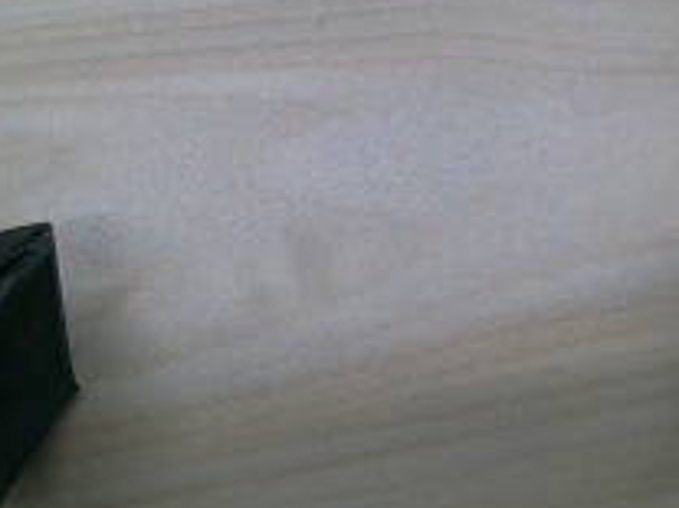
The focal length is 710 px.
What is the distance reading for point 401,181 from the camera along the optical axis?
4.14 inches

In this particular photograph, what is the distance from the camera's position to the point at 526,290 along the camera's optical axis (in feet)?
0.33

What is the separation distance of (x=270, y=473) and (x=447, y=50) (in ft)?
0.22

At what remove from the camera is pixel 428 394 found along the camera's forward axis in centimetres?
9.8

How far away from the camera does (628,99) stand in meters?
0.11

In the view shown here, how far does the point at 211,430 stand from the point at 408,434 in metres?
0.03

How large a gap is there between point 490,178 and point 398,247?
17 millimetres

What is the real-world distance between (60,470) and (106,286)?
2.5 cm

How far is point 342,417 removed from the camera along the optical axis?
97mm

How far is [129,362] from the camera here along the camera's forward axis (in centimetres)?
9.9

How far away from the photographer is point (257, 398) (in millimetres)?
98

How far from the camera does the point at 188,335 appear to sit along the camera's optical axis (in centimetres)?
10.0

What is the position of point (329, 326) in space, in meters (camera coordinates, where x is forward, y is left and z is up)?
(0.100, 0.001, -0.010)

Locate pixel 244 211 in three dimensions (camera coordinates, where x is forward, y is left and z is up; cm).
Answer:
(10.4, 1.4, 0.6)

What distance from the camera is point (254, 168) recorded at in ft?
0.35

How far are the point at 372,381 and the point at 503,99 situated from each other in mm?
47

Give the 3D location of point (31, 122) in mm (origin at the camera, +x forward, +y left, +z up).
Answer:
(108, 47, 20)
